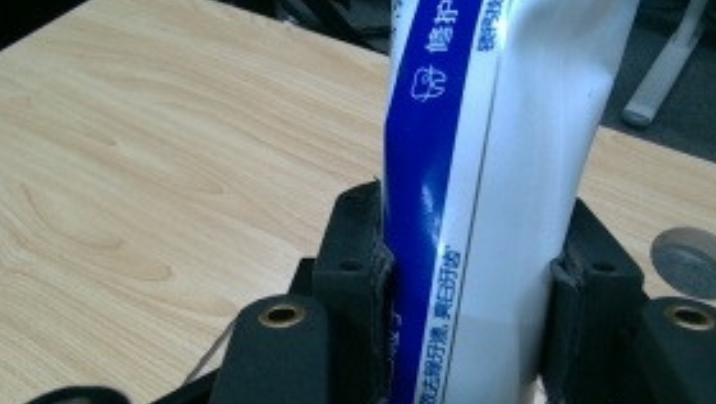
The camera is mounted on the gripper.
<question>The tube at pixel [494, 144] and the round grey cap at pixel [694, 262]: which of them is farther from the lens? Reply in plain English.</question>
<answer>The round grey cap, by depth.</answer>
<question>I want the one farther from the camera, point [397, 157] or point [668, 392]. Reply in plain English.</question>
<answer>Point [397, 157], by depth.</answer>
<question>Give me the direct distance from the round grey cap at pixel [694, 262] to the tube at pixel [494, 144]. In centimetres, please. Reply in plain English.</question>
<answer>It's about 28.2cm.</answer>
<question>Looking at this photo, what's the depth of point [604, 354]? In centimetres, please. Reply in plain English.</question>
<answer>Close to 7.5cm.</answer>
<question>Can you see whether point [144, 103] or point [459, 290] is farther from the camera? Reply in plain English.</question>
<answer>Point [144, 103], it's more distant.</answer>
